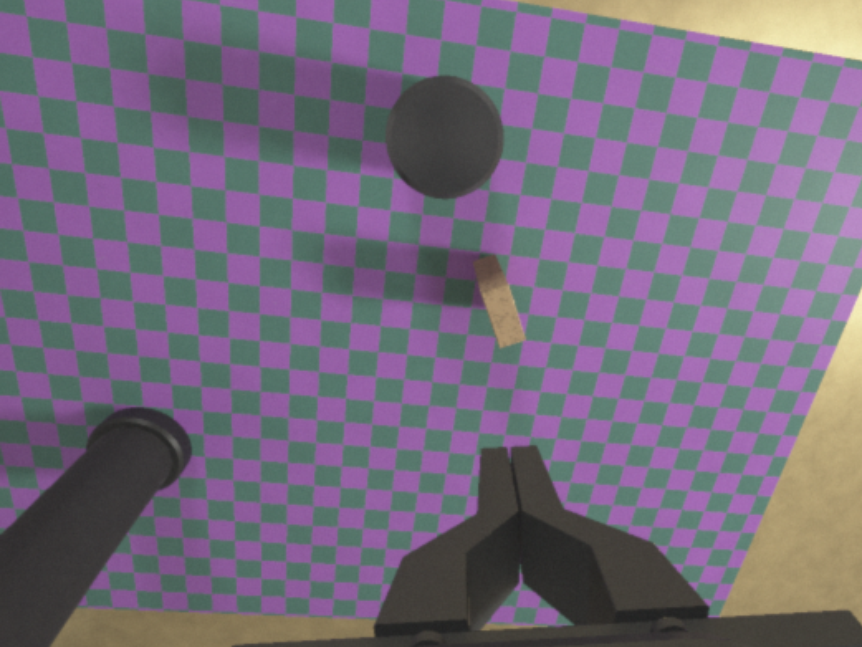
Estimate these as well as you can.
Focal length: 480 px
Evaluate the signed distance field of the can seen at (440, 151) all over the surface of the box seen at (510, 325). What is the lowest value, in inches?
3.0
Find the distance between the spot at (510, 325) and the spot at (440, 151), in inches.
5.7
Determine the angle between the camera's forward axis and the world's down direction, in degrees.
24
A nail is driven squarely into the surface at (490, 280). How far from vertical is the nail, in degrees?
89
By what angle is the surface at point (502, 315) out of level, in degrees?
0
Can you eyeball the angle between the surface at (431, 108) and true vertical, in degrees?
90
